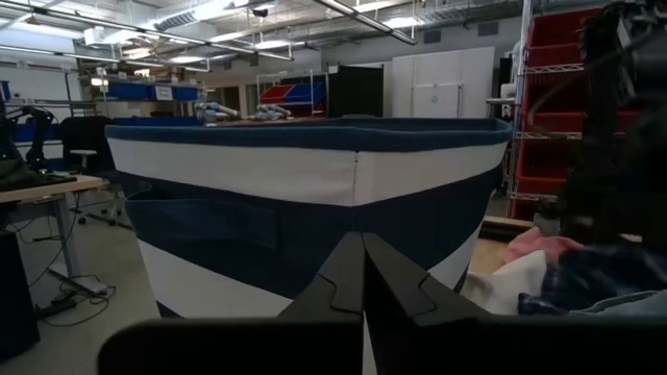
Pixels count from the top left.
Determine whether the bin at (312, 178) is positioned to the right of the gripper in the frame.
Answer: Nope.
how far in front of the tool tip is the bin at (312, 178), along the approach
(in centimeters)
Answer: 6.8
